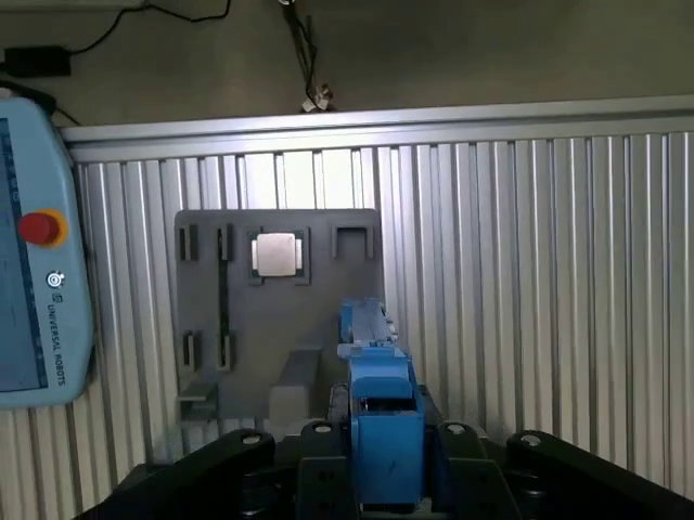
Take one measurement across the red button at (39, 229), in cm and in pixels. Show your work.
Real size ~ 3.0 cm
Opposite edges: (39, 212), (39, 245)
Size in the image = 245 - 212 = 33 px
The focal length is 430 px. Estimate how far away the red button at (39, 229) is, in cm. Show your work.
Distance = focal length * real size / size in the image = 430 * 3.0 / 33 = 39.1 cm
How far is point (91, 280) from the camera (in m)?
0.435
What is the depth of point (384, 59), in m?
1.209
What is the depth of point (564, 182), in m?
0.437
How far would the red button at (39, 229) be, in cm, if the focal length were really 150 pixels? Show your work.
Distance = focal length * real size / size in the image = 150 * 3.0 / 33 = 13.6 cm
